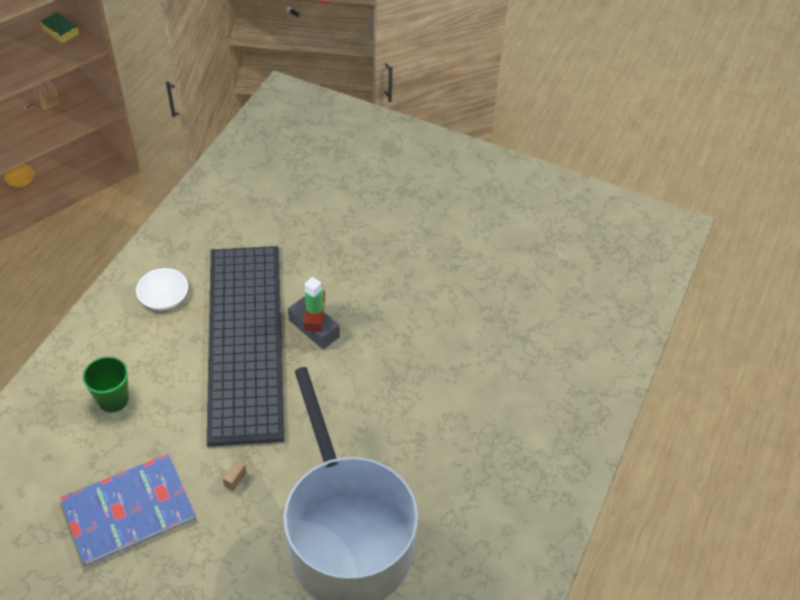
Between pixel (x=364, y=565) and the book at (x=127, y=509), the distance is 0.39 meters.
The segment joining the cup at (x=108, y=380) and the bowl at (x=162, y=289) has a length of 0.23 meters.
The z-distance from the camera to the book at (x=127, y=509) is 1.72 meters.
